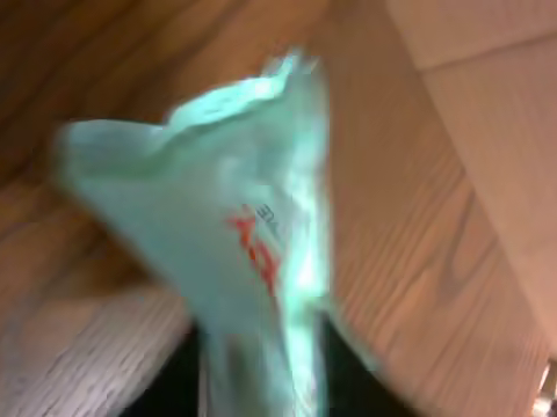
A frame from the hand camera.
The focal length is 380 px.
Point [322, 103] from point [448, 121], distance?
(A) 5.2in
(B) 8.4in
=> A
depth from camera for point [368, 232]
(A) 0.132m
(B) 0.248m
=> B
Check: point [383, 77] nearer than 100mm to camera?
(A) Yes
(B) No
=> B
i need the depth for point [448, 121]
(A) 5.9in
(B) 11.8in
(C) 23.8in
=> B
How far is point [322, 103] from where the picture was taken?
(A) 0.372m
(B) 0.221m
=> B
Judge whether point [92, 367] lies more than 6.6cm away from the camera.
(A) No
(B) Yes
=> B
